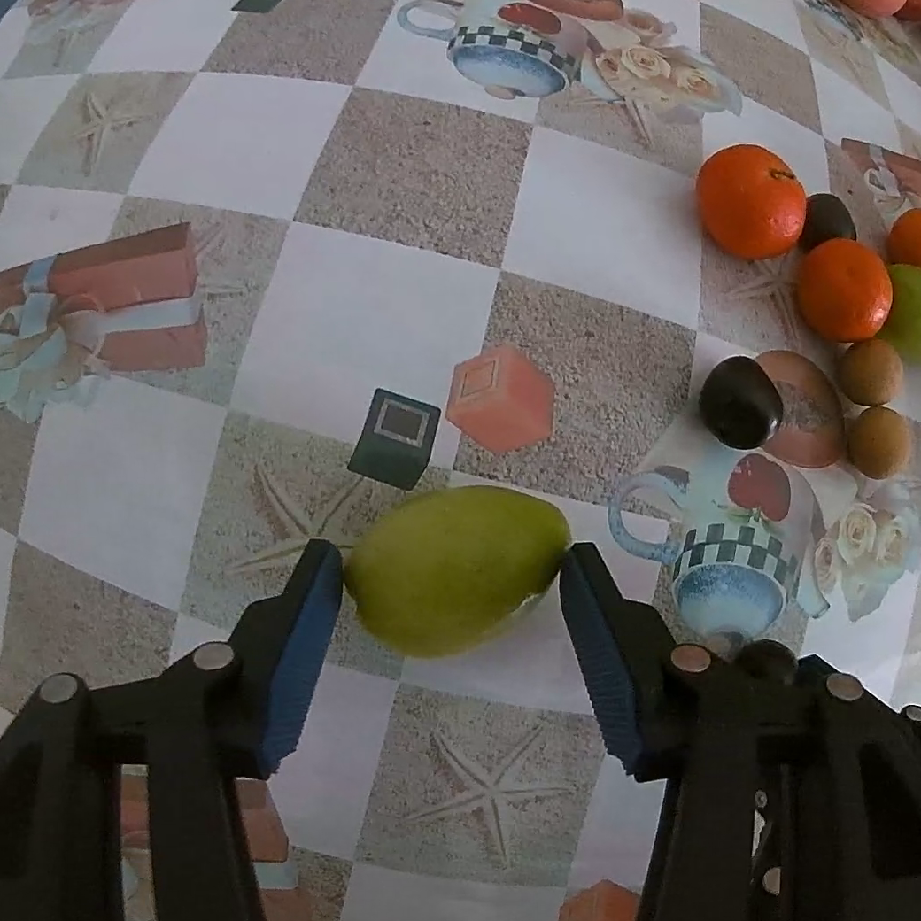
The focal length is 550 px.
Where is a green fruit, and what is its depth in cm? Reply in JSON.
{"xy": [433, 579], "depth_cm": 11.2}
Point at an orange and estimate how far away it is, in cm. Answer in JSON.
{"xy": [747, 191], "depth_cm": 14.4}
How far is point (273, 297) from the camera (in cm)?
15.7
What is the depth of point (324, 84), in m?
0.173
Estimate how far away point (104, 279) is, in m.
0.155
